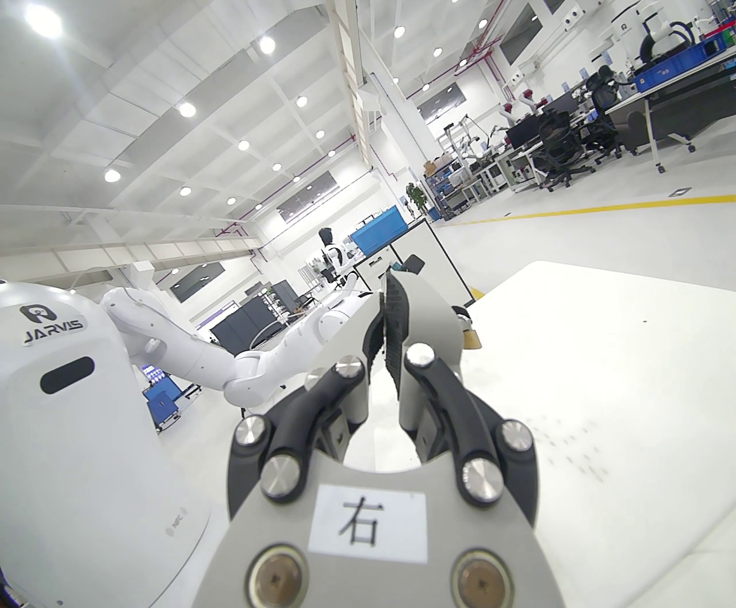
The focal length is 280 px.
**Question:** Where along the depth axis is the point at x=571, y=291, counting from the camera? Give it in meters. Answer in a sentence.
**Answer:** The image puts the point at x=571, y=291 at a depth of 0.57 m.

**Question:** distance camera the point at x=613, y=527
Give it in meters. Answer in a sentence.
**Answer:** The point at x=613, y=527 sits 0.23 m from the camera.

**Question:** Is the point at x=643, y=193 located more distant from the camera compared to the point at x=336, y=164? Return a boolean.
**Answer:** False

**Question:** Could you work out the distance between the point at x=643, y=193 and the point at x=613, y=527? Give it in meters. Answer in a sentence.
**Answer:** From the point at x=643, y=193 to the point at x=613, y=527 it is 3.12 m.

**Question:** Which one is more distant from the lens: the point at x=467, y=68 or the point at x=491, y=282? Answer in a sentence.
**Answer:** Depth comparison of the point at x=467, y=68 and the point at x=491, y=282: the farther is the point at x=467, y=68.

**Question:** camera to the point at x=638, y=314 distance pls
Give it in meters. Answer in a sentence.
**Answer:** The distance from the camera to the point at x=638, y=314 is 0.41 m.

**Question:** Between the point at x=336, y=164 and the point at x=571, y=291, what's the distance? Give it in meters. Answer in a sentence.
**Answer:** The direct distance between the point at x=336, y=164 and the point at x=571, y=291 works out to 7.21 m.

